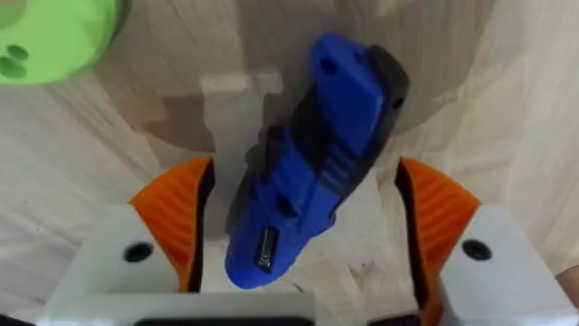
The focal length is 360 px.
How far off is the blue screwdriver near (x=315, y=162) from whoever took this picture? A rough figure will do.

18 centimeters

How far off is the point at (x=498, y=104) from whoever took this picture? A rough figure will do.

20 centimeters

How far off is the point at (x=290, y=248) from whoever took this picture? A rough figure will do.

21 centimeters

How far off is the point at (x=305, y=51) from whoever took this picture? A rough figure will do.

16 centimeters

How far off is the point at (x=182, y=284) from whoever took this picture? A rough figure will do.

13 centimeters

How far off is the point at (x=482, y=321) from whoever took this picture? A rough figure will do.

11 centimeters

